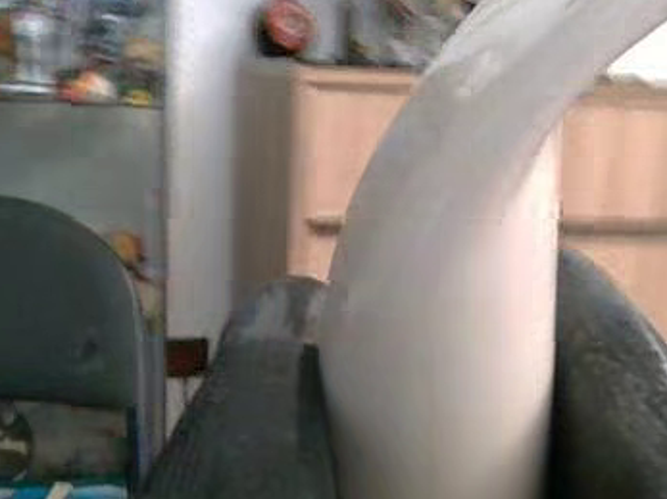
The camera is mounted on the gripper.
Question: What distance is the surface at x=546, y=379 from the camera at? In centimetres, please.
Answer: Roughly 6.5cm from the viewpoint.

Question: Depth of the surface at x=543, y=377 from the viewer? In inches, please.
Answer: Roughly 2.5in from the viewpoint.

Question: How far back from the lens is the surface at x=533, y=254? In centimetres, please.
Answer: 6.4cm, roughly.

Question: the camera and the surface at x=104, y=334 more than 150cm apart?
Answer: no

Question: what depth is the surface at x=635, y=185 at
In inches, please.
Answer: Approximately 37.1in.

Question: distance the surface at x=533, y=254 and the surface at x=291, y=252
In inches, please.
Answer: Close to 32.7in.

